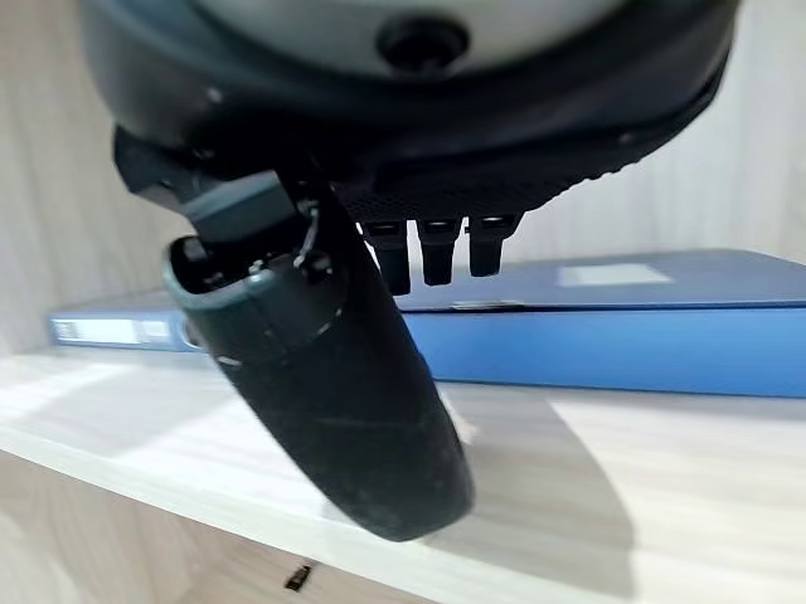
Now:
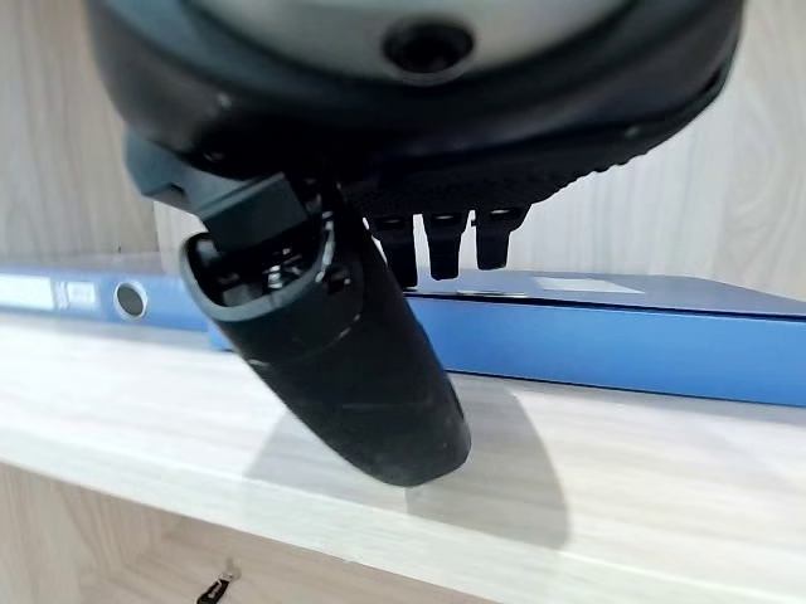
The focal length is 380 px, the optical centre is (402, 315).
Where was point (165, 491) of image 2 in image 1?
[205, 501]
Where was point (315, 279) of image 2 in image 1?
moved
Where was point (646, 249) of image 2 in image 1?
[699, 221]
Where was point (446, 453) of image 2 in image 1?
on the gripper
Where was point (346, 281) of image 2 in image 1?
on the gripper
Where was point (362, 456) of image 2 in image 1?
on the gripper
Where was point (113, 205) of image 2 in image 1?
hidden
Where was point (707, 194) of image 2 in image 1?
[764, 151]
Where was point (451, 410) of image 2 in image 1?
on the gripper
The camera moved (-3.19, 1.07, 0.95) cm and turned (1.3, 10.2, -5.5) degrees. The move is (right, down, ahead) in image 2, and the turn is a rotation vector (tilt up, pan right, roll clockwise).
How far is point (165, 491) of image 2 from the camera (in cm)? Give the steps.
Match in image 1: (205, 501)
Lens distortion: small
Without the rotation = (205, 501) rotated by (-1.3, -10.2, 5.5) degrees = (85, 510)
Disparity in x = 85 - 165 = -80 px
Pixels from centre = 85 - 402 = -317 px
Depth = (focal length * move right - pixels from centre * move ahead) / disparity = (380 * (-3.19) - (-317) * 0.95) / (-80) = (-1212.2 - (-301.15)) / (-80) = -911.05 / (-80) = 11.4 cm
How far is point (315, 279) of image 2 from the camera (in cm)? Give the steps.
Match in image 1: it moved, so can't triangulate
Depth by eye: about 5.5 cm
